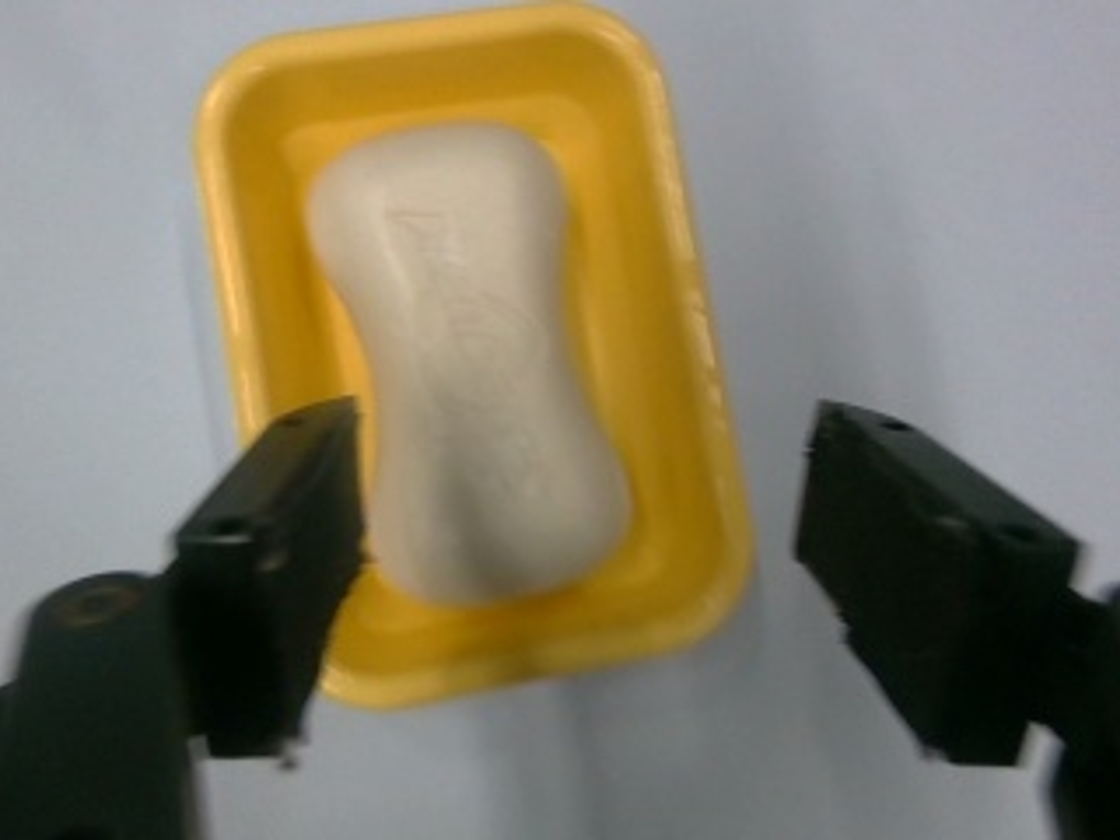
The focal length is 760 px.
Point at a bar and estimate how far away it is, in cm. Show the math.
Location: (477, 362)
Edges: (422, 129), (515, 595)
Size in pixels = sqrt((515 - 422)**2 + (595 - 129)**2) = 475 px
Real size ~ 8.9 cm
Depth = focal length * real size / size in pixels = 760 * 8.9 / 475 = 14.2 cm
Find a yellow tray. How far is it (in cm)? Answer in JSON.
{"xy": [659, 334], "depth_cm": 15.6}
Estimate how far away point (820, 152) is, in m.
0.19
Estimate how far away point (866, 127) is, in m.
0.19
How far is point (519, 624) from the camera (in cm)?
14.9
